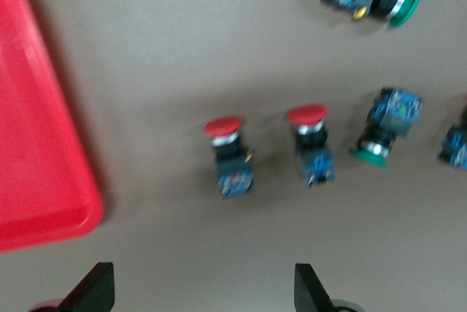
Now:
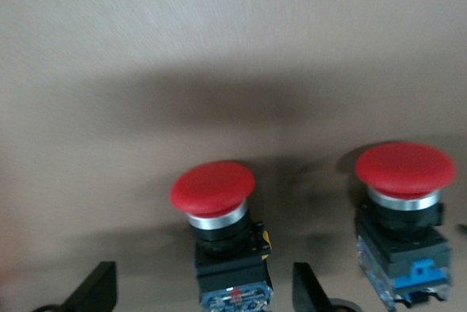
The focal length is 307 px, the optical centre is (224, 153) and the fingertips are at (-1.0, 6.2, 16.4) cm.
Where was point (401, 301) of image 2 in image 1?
[313, 182]
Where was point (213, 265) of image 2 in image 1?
[223, 161]
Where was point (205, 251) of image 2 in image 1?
[220, 156]
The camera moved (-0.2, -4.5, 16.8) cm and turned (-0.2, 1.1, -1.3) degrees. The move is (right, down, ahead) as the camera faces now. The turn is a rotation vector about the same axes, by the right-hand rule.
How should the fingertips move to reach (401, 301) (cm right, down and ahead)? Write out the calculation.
Same point in image 1: (313, 182)
Lens distortion: small
Corrected for the turn = (313, 182) rotated by (0.2, -1.1, 1.3) degrees = (306, 183)
Parallax in y = 183 - 301 = -118 px
Pixels from centre = 183 - 153 = 30 px
Depth = (focal length * move down - pixels from centre * move ahead) / parallax = (307 * (-4.5) - 30 * 16.8) / (-118) = (-1381.5 - 504) / (-118) = -1885.5 / (-118) = 16.0 cm
Right of the camera = (x - centre x) * depth / focal length = (401 - 224) * 16.0 / 307 = 9.2 cm
Down from the camera = (y - centre y) * depth / focal length = (301 - 153) * 16.0 / 307 = 7.7 cm
From the fingertips = (right, down, depth) - fingertips = (9.2, 7.7, 16.0) - (-1.0, 6.2, 16.4) = (10.2, 1.5, -0.4) cm
Is that point where the fingertips would close? no
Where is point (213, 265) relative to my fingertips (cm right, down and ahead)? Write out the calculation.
Same point in image 1: (223, 161)
Lens distortion: small
Corrected for the turn = (223, 161) rotated by (0.2, -1.1, 1.3) degrees = (217, 160)
Parallax in y = 160 - 265 = -105 px
Pixels from centre = 160 - 153 = 7 px
Depth = (focal length * move down - pixels from centre * move ahead) / parallax = (307 * (-4.5) - 7 * 16.8) / (-105) = (-1381.5 - 117.6) / (-105) = -1499.1 / (-105) = 14.3 cm
Right of the camera = (x - centre x) * depth / focal length = (213 - 224) * 14.3 / 307 = -0.5 cm
Down from the camera = (y - centre y) * depth / focal length = (265 - 153) * 14.3 / 307 = 5.2 cm
From the fingertips = (right, down, depth) - fingertips = (-0.5, 5.2, 14.3) - (-1.0, 6.2, 16.4) = (0.5, -1.0, -2.1) cm
Is that point where the fingertips would close? maybe
